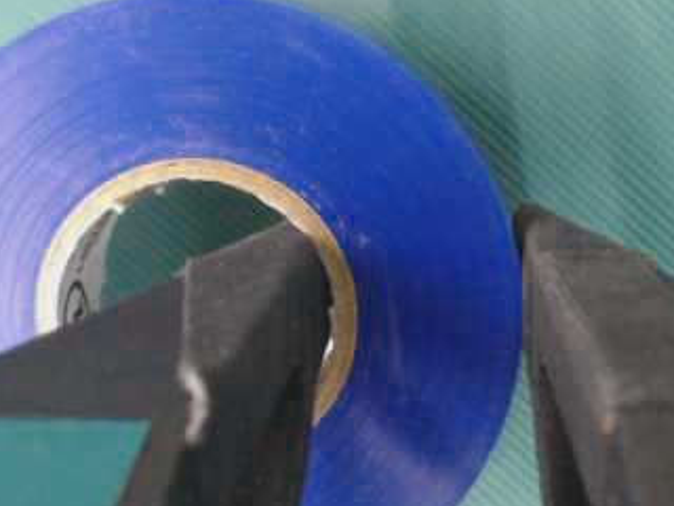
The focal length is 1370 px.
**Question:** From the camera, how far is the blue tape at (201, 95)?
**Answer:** 0.143 metres

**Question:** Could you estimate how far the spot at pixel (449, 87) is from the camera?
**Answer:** 0.185 metres

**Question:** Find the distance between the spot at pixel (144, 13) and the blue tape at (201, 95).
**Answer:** 0.010 metres

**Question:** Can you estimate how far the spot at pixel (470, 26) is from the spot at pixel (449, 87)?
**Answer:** 0.009 metres

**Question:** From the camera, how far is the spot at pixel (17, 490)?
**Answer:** 0.083 metres

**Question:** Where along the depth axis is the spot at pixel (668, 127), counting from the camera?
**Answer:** 0.180 metres

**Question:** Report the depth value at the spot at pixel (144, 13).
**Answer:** 0.143 metres

